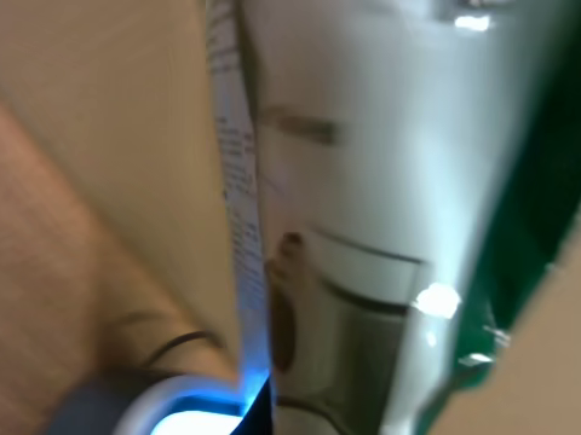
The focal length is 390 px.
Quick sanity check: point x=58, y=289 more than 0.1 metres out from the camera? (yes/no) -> Yes
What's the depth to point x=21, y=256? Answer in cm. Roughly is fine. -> Point x=21, y=256 sits about 21 centimetres away.
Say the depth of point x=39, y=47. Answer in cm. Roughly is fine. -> 19 centimetres from the camera.
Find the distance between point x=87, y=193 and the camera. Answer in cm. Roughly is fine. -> Roughly 25 centimetres from the viewpoint.
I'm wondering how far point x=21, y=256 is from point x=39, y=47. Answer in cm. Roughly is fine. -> They're about 10 centimetres apart.
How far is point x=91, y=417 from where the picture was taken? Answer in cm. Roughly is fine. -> 17 centimetres, roughly.
